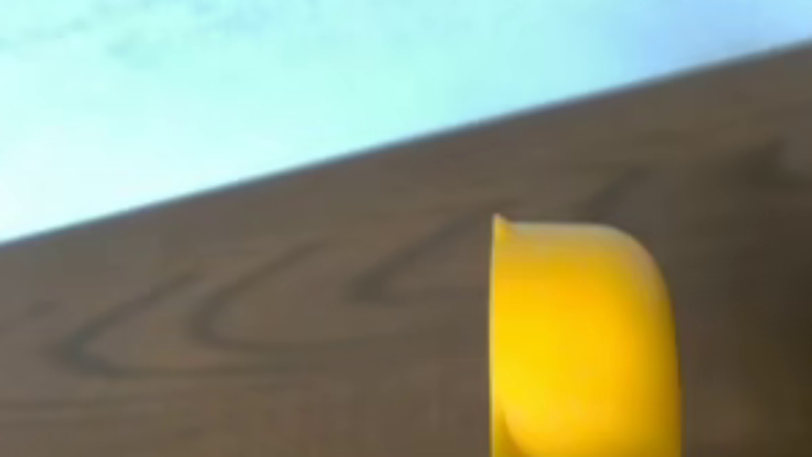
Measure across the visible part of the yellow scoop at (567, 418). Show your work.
True span ~ 2.2 cm
Edge pixels: (493, 418), (679, 418)
Span in the image = 679 - 493 = 186 px
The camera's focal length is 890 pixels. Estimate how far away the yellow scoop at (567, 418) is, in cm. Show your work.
Depth = focal length * true span / span in the image = 890 * 2.2 / 186 = 10.5 cm
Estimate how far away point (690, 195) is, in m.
0.484
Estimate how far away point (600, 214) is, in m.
0.493
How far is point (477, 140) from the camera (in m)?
0.543
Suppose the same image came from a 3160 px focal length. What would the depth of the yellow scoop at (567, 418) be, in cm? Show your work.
Depth = focal length * true span / span in the image = 3160 * 2.2 / 186 = 37.4 cm
